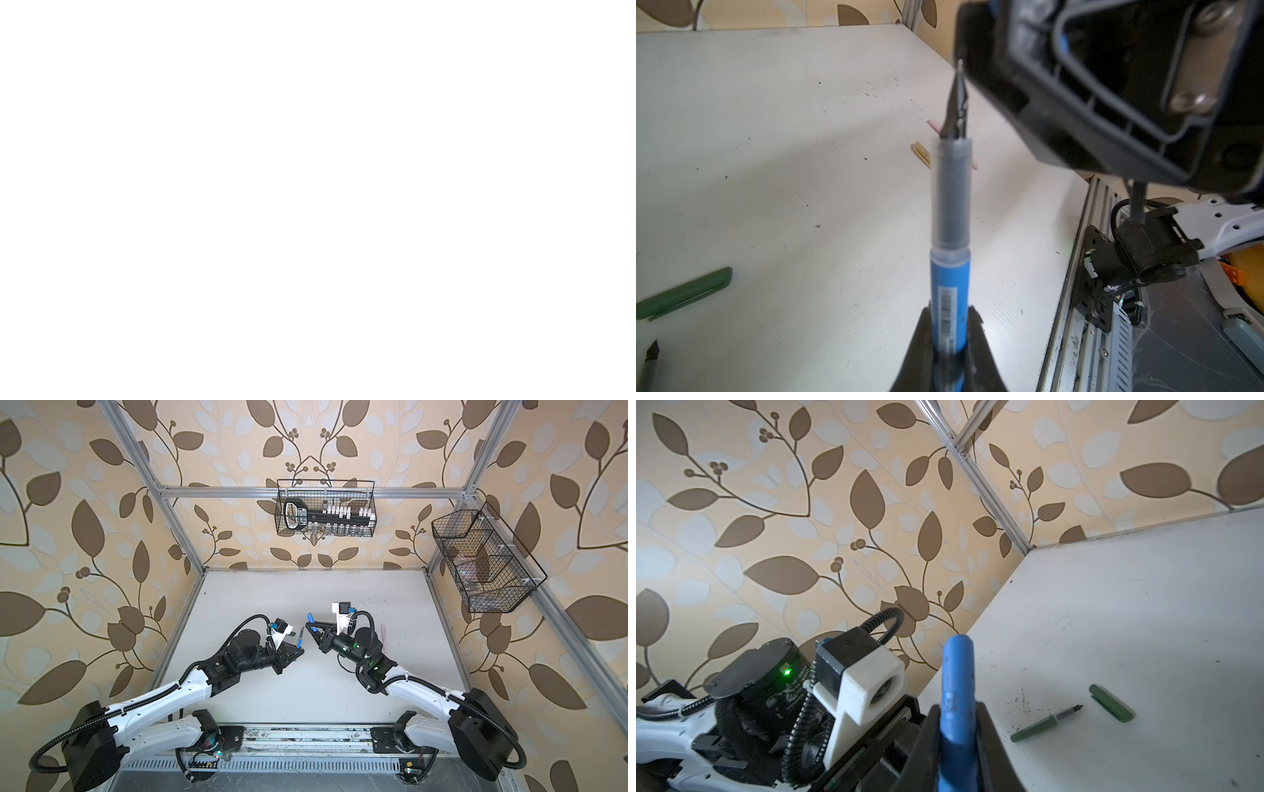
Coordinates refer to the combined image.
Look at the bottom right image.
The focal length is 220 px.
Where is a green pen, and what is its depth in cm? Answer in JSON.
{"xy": [1043, 724], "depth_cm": 33.2}
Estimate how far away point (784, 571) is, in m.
0.573
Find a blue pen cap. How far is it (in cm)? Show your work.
Pixel: (956, 671)
Endpoints: (940, 713), (975, 713)
Span in pixels = 975 - 940 = 35 px
Physical span ≈ 1.3 cm
Distance = focal length × physical span / span in pixels = 220 × 1.3 / 35 = 8.2 cm
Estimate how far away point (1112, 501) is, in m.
0.520
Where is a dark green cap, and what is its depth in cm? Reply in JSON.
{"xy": [1112, 703], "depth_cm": 28.7}
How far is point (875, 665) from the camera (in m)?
0.130
